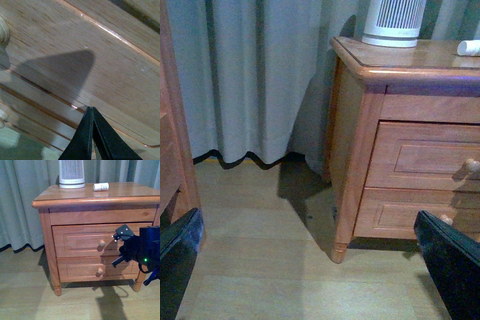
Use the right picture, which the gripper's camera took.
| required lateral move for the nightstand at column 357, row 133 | right |
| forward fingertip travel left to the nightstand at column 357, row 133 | 35.6 centimeters |
